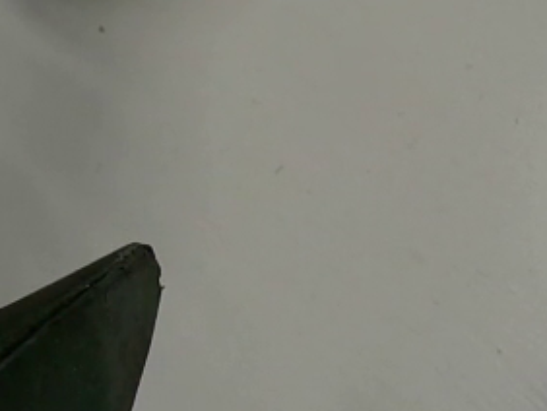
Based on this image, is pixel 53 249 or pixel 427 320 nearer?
pixel 427 320

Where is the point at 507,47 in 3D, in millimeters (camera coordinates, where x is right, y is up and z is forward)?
(118, 80, 370)

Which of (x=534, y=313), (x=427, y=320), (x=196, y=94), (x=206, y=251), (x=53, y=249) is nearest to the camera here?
(x=534, y=313)

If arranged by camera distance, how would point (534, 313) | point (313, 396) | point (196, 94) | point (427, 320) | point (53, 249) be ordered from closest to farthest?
1. point (534, 313)
2. point (427, 320)
3. point (313, 396)
4. point (196, 94)
5. point (53, 249)

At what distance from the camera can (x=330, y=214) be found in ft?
1.335

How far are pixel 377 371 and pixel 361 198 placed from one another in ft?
0.292

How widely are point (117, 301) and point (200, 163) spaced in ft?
1.119

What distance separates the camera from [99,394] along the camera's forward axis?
12.6cm

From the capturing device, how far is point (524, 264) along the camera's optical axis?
339 millimetres

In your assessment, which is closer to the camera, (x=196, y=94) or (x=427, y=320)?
(x=427, y=320)

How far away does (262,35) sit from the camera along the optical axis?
46.7 centimetres

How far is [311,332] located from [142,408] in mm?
116

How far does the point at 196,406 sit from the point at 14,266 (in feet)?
0.619

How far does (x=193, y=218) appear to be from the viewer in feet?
1.517

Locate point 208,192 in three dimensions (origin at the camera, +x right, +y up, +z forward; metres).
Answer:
(-0.037, 0.008, 0.460)

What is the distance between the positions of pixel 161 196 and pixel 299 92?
4.32 inches

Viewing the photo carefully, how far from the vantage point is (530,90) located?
0.357 metres

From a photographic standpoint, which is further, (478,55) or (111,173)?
(111,173)

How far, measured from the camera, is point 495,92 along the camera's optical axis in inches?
14.50

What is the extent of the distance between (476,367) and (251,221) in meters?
0.156

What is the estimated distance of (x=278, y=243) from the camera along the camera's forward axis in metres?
0.422

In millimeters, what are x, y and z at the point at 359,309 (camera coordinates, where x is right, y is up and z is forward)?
(44, -52, 383)

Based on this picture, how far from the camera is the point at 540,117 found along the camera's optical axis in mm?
351
